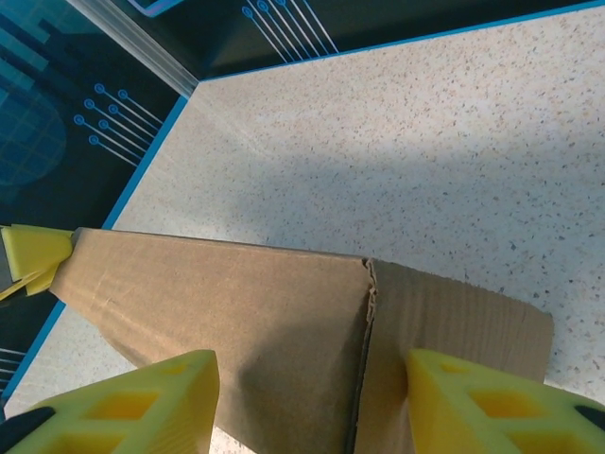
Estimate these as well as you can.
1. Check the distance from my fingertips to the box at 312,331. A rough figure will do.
1 centimeter
